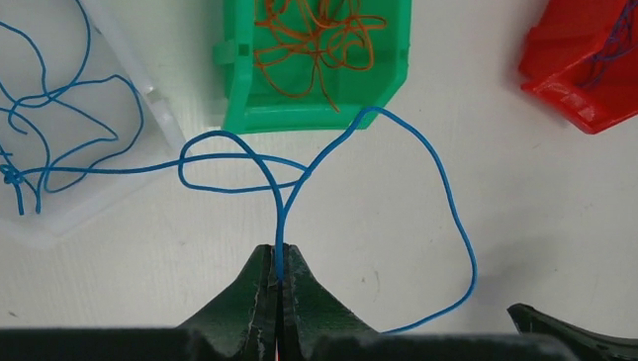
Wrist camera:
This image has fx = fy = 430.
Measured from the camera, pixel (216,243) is 356 mm away.
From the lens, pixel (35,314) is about 304 mm away.
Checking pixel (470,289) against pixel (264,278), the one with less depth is pixel (264,278).
